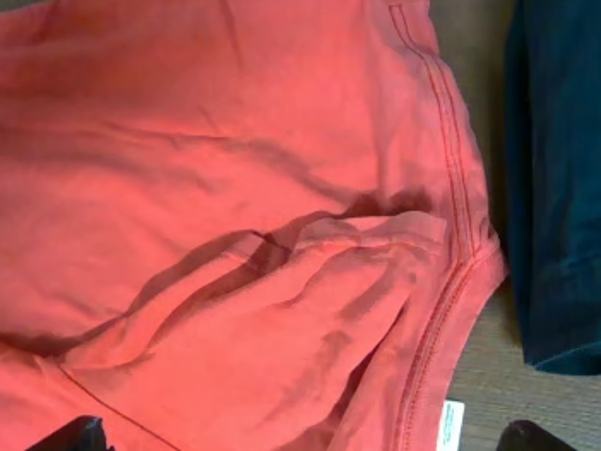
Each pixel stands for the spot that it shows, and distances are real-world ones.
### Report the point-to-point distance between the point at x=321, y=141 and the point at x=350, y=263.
about 7 cm

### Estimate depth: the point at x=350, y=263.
about 31 cm

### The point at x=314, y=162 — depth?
about 33 cm

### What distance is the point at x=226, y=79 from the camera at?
about 34 cm

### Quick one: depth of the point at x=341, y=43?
about 33 cm

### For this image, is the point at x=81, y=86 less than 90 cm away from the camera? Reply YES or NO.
YES

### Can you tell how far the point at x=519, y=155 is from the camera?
about 29 cm

